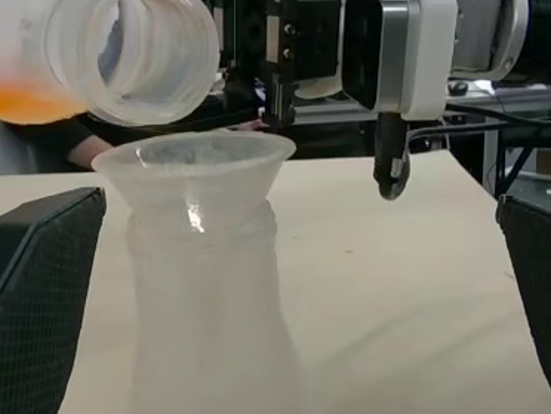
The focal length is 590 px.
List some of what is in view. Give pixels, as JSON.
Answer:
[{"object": "orange liquid", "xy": [9, 97]}, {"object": "funnel", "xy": [193, 169]}]

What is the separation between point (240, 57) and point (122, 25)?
5.0 centimetres

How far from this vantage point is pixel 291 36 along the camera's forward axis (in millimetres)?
215

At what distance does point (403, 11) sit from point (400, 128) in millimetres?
64

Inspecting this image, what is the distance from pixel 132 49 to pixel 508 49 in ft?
0.653

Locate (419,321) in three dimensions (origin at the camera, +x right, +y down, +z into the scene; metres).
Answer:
(0.093, 0.073, 0.383)

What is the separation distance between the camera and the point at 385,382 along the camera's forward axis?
31.8 cm

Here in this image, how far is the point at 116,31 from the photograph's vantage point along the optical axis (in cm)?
20.1

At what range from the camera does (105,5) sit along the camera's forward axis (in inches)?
7.69

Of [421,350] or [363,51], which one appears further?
[421,350]

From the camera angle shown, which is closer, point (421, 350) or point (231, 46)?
point (231, 46)

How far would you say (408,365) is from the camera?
0.334 m

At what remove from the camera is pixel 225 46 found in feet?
0.744

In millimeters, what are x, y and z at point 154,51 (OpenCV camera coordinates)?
(-44, -57, 208)

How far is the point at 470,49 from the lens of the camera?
0.298 meters

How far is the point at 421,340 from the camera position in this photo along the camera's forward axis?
0.359 metres
